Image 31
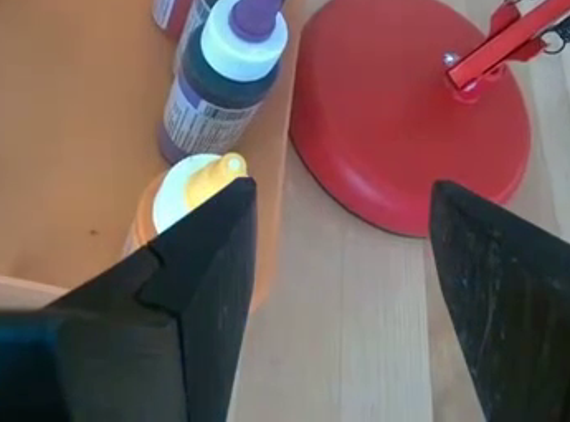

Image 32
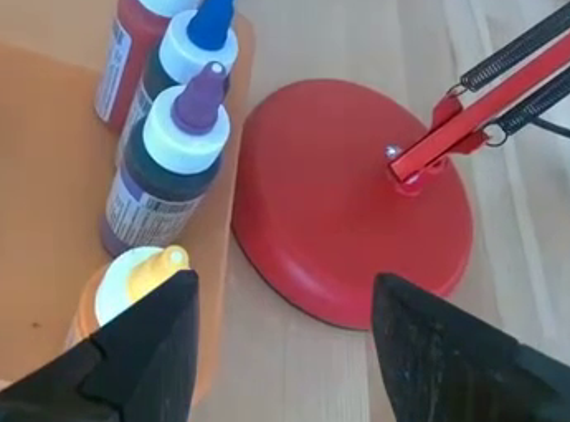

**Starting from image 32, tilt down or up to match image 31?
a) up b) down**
b)

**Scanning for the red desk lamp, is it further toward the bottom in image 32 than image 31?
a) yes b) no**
a)

